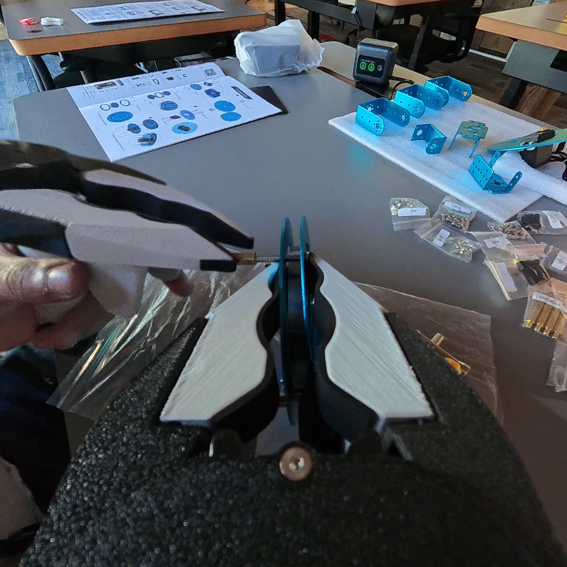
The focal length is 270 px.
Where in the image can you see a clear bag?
[125, 337]

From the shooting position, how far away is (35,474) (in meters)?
0.29

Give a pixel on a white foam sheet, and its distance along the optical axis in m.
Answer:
(431, 175), 0.357 m

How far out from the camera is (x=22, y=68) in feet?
9.67

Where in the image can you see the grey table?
(290, 175)

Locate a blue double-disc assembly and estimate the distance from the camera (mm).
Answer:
(283,245), 130 mm

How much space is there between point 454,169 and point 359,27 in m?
1.55

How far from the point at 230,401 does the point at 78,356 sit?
0.22 metres

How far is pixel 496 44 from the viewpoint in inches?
119.91

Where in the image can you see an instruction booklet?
(171, 112)

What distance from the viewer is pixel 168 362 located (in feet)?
0.26

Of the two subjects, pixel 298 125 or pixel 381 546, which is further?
pixel 298 125

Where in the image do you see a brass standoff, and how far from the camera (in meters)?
(246, 258), 0.130 meters

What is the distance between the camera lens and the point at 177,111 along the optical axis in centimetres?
48.6

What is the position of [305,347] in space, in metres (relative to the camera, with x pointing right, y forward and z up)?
(0.010, 0.116, -0.028)

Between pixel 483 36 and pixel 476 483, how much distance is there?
4.82 meters

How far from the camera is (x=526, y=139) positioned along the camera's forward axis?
0.34 metres

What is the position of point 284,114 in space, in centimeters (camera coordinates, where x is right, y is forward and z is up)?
(0.3, 48.4, 29.4)

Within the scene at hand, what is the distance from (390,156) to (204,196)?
0.874 feet

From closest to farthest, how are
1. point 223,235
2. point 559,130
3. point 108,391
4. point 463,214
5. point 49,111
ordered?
1. point 223,235
2. point 108,391
3. point 463,214
4. point 559,130
5. point 49,111

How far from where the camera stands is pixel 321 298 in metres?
0.10

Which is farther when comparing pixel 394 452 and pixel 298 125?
pixel 298 125

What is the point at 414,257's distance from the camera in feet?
0.90
